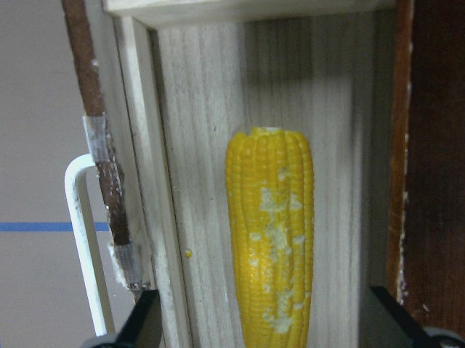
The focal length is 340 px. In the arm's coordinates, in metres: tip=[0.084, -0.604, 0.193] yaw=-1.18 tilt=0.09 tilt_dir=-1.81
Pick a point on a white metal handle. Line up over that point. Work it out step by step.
White metal handle: at (75, 177)
Spot straight below the gripper: (250, 259)
Offset right in the picture ≈ -0.098 m
Offset up in the picture ≈ 0.053 m
Picture right, in the arm's axes = (cos(yaw), sin(yaw)) = (cos(-1.18), sin(-1.18)) = (0.381, -0.925)
Picture up, in the arm's axes = (-sin(yaw), cos(yaw)) = (0.925, 0.381)
Move = offset right × picture right + offset up × picture up = -0.098 × (0.381, -0.925) + 0.053 × (0.925, 0.381) = (0.012, 0.111) m
New position = tip + move = (0.084, -0.604) + (0.012, 0.111) = (0.096, -0.493) m
Length of the move = √(0.012² + 0.111²) = 0.112 m
Lined up to begin with (within 0.02 m)? 0.112 ≥ 0.02, so no
